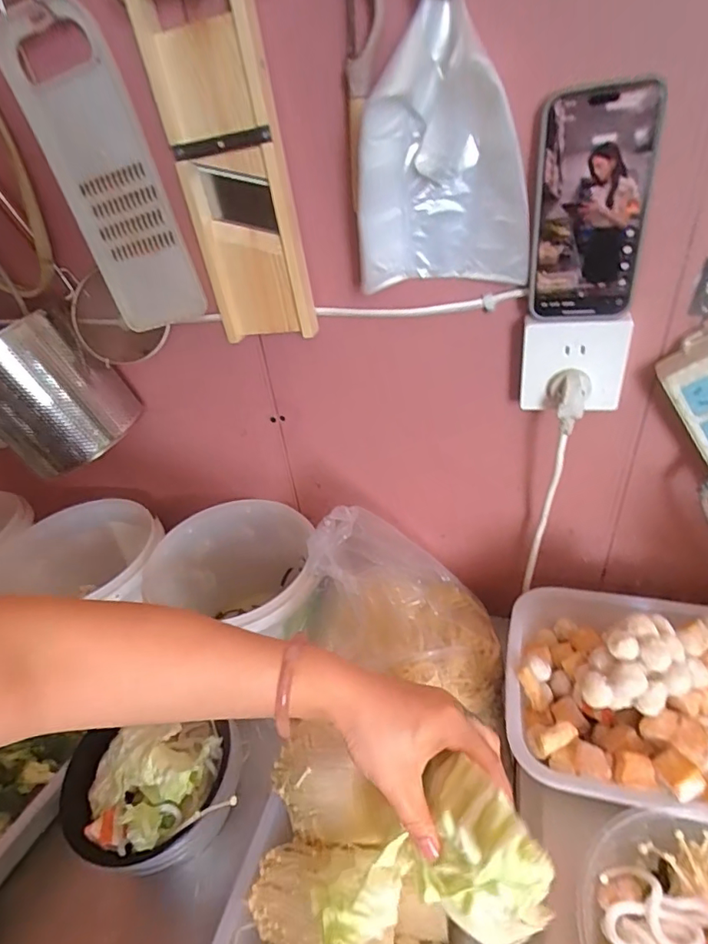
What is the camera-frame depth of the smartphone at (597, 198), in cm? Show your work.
Edge pixels: (608, 81), (591, 318)
Physical size across the view ≈ 18.7 cm
Size in pixels = √((608 − 591)² + (318 − 81)²) = 238 px
Focal length ≈ 500 px
Depth = focal length × physical size / size in pixels = 500 × 18.7 / 238 = 39.3 cm
